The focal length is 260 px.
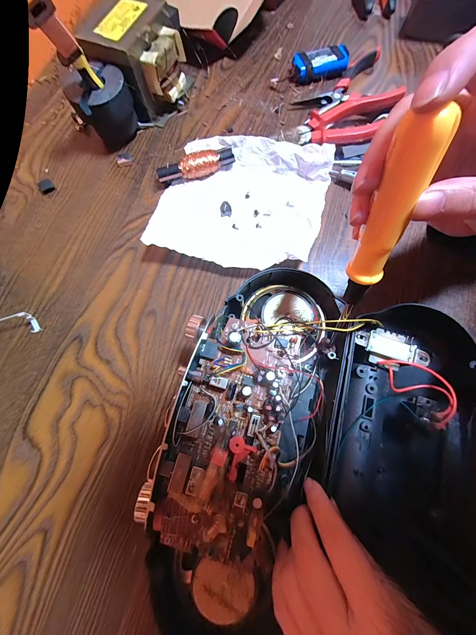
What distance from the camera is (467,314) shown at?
10.22 inches

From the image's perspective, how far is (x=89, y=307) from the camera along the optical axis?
27.5 cm

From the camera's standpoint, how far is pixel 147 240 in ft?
0.861

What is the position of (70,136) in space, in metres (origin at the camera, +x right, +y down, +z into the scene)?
(-0.221, -0.238, 0.342)

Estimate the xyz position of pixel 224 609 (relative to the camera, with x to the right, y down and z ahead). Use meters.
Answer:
(-0.008, 0.183, 0.163)

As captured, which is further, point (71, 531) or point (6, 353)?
point (6, 353)

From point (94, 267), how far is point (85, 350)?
0.301 feet

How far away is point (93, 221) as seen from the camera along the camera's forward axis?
0.305m

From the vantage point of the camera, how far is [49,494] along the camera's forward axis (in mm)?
222

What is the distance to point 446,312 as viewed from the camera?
0.860 ft

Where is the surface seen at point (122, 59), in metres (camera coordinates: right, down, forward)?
(-0.126, -0.281, 0.282)

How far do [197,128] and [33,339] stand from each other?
323 millimetres

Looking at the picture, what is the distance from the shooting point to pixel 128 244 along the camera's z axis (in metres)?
0.296

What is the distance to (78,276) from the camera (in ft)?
0.938

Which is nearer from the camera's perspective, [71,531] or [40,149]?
[71,531]

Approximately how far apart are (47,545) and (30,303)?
0.727 ft

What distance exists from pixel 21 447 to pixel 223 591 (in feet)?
0.681

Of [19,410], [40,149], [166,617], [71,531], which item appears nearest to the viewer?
[166,617]

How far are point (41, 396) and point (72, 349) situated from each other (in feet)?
0.165

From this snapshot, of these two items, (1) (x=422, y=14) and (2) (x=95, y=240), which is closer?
(2) (x=95, y=240)

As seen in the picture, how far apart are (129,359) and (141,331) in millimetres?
31

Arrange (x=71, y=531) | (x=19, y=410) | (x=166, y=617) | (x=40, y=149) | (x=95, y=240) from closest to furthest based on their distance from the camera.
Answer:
(x=166, y=617) → (x=71, y=531) → (x=19, y=410) → (x=95, y=240) → (x=40, y=149)

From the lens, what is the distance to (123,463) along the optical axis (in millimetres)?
232
